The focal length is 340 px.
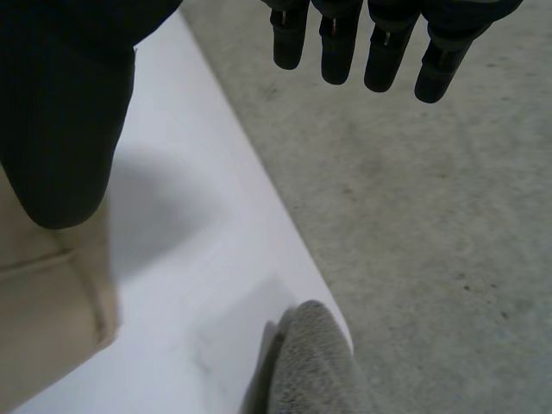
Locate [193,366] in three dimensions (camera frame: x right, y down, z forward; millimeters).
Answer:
(-49, 100, 209)

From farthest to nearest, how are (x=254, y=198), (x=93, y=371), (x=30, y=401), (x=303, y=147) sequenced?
(x=303, y=147)
(x=254, y=198)
(x=93, y=371)
(x=30, y=401)

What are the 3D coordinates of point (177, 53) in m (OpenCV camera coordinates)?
(-0.127, -0.200, 0.447)

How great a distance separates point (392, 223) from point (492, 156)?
6.96 inches

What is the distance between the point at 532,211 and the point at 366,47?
35.4cm

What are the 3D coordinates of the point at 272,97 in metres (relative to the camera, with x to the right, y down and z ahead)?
(-0.001, -0.174, 0.555)

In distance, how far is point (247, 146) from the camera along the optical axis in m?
0.55

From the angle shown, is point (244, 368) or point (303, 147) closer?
point (244, 368)

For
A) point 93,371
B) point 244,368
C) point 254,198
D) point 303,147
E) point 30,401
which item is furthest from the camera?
point 303,147

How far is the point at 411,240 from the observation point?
0.56 meters

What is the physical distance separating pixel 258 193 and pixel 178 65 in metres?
0.20

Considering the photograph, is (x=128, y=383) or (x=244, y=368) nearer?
(x=128, y=383)

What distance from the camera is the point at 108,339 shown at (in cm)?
16.5

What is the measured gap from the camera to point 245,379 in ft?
0.82

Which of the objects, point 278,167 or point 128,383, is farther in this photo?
point 278,167

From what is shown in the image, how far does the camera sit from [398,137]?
0.53 metres

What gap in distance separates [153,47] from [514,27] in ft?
1.58

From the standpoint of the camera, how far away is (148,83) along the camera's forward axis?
32.7cm

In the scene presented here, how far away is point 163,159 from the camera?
287mm

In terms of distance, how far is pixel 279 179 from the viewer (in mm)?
582

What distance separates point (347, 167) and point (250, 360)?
0.37 m

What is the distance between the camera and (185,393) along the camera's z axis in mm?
193

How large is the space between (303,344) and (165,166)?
0.18 meters
